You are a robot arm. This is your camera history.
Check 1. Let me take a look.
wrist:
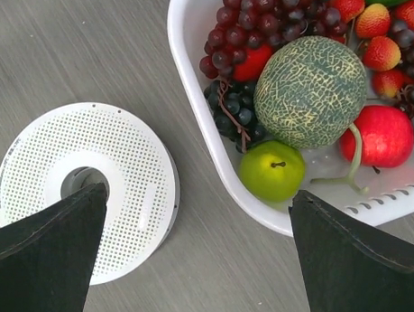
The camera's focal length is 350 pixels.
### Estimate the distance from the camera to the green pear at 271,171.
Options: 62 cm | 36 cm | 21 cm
36 cm

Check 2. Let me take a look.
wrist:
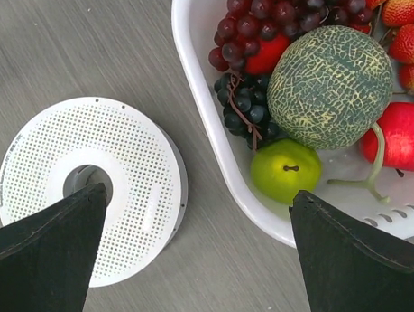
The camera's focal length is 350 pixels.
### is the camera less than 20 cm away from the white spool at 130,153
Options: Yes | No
No

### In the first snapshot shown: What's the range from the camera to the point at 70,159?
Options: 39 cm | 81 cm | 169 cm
39 cm

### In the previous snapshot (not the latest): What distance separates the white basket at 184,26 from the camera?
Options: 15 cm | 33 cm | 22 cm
33 cm

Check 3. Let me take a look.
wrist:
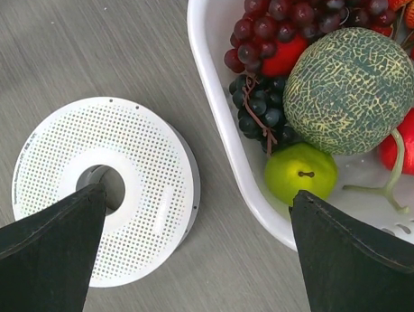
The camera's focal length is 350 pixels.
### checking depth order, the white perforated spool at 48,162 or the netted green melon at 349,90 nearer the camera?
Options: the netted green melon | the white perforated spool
the netted green melon

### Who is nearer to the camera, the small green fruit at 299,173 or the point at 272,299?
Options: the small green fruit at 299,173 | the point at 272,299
the small green fruit at 299,173

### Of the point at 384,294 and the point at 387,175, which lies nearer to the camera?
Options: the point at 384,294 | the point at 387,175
the point at 384,294

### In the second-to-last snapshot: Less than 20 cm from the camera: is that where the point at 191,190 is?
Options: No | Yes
No

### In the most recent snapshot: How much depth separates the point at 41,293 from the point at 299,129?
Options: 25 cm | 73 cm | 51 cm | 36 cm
25 cm

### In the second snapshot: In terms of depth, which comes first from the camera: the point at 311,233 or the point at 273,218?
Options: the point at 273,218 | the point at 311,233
the point at 311,233

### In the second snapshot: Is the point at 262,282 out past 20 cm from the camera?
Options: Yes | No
Yes

